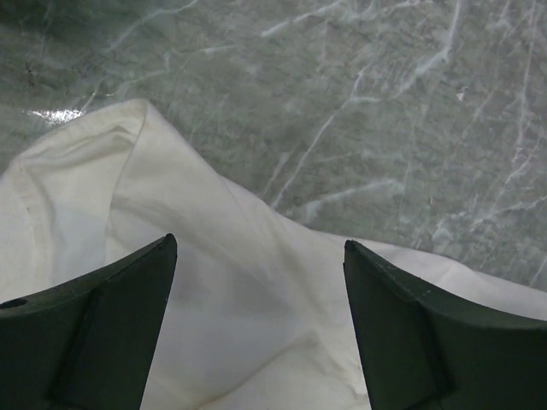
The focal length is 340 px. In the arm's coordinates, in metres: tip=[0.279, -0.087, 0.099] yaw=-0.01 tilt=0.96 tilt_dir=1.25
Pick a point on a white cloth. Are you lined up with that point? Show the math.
White cloth: pixel (257, 336)
Where the gripper would land if it went straight down: (221, 235)
Offset right in the image ≈ 0.034 m
Offset up in the image ≈ -0.076 m
Image right, in the arm's axes = (cos(yaw), sin(yaw)) = (cos(-0.01), sin(-0.01)) = (1.000, -0.010)
Image up, in the arm's axes = (-sin(yaw), cos(yaw)) = (0.010, 1.000)
Move = offset right × image right + offset up × image up = 0.034 × (1.000, -0.010) + (-0.076) × (0.010, 1.000) = (0.033, -0.076) m
Goal = tip + move = (0.279, -0.087) + (0.033, -0.076) = (0.312, -0.163) m
Length of the move = √(0.033² + (-0.076)²) = 0.083 m
Lined up (within 0.02 m)? 0.083 ≥ 0.02, so no
